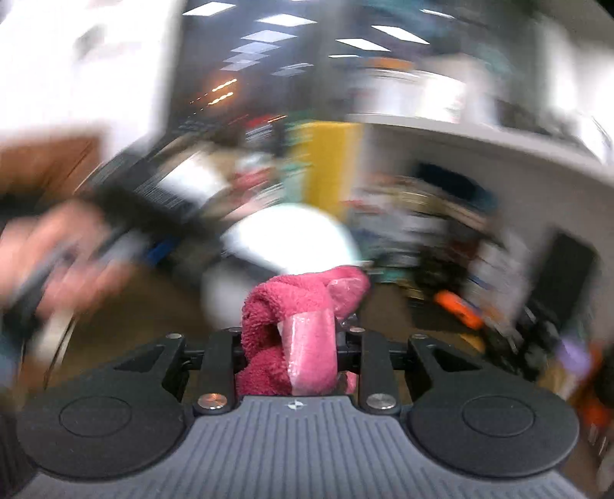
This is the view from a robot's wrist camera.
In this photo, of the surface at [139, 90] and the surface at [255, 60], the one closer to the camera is the surface at [139, 90].
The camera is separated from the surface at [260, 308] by 10 centimetres.
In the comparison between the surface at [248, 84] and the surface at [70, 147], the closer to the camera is the surface at [70, 147].
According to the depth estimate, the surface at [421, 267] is 38 centimetres from the camera.
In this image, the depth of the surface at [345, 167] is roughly 49 centimetres.
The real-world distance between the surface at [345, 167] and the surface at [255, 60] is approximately 76 centimetres.
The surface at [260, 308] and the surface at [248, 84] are 108 centimetres apart.
